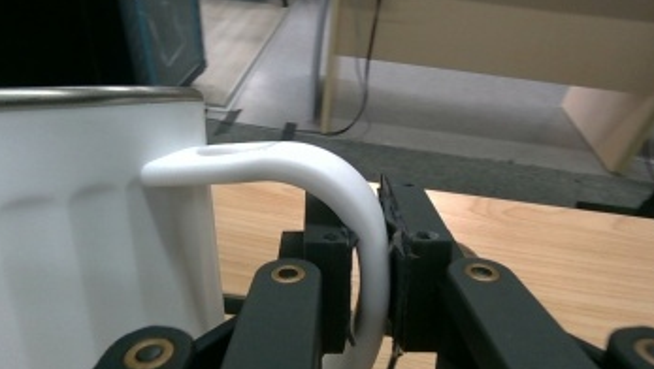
1. I want to know how far the point at [68, 6] is from the point at [296, 102]. (in m) Tell me briefly.
About 0.97 m.
2. I'd like the distance from the camera to the white handle at [364, 232]. (in m) Tell me briefly.
That's 0.08 m.
